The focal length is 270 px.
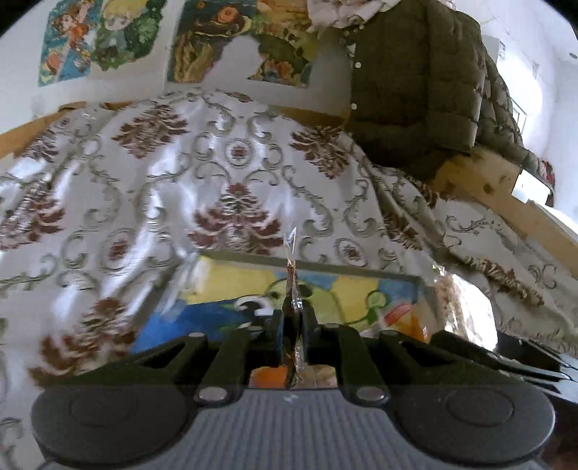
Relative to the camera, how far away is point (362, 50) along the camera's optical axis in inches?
24.79

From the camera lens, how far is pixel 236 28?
68.7 centimetres

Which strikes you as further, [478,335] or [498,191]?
[498,191]

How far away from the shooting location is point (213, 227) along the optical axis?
1.396ft

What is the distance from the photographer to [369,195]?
57.0 cm

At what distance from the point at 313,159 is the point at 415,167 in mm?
319

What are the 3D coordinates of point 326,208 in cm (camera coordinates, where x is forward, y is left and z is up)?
(52.9, -6.9, 8.6)

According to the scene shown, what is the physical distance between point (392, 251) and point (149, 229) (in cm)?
40.7

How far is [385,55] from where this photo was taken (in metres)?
0.59

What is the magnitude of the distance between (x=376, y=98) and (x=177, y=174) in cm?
59.8

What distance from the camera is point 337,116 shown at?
3.170 feet

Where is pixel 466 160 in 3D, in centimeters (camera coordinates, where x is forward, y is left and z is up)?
(55.5, -45.0, 23.2)

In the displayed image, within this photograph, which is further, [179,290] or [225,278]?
[225,278]

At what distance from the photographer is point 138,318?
257mm

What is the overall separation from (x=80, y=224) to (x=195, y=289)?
0.23 m

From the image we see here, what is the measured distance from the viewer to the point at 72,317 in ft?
0.74

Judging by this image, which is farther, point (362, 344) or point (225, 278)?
point (225, 278)
